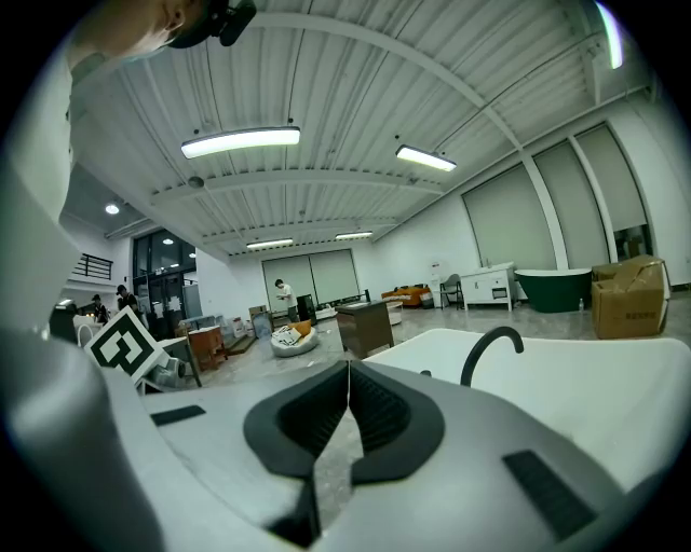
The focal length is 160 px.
The surface at (283, 266) is at a depth of 5.7 m.
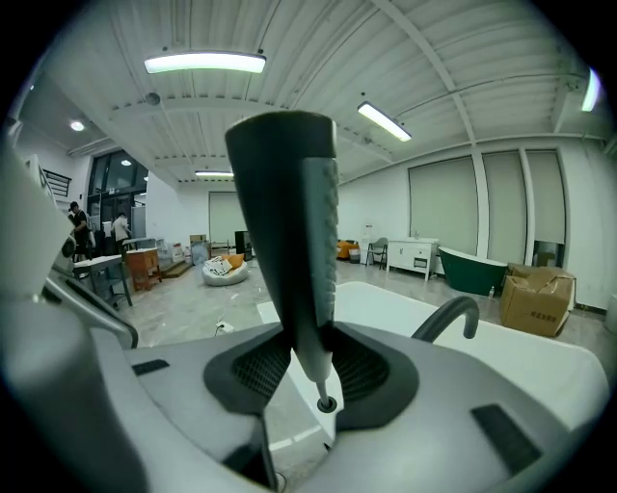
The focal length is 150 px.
The surface at (424, 246) is at a depth of 2.5 m.
